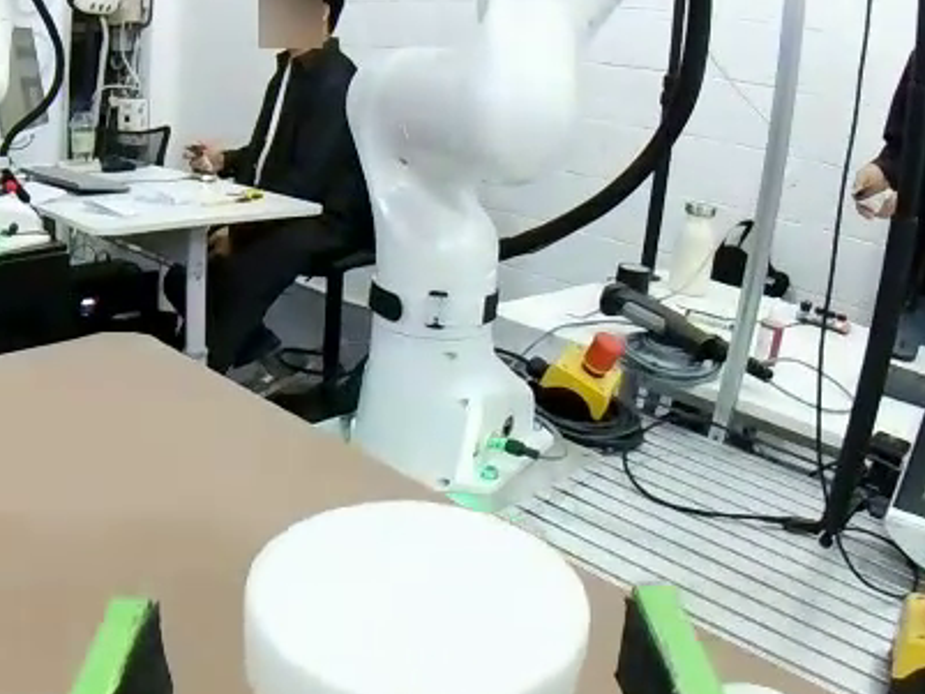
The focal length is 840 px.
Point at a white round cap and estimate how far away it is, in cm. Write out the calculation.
Location: (416, 630)
Edge pixels: (245, 638), (587, 638)
Span in pixels = 587 - 245 = 342 px
Actual span ≈ 4.8 cm
Depth = focal length × actual span / span in pixels = 840 × 4.8 / 342 = 11.8 cm
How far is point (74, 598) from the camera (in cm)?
37.0
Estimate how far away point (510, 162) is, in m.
0.625
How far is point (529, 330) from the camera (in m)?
1.122
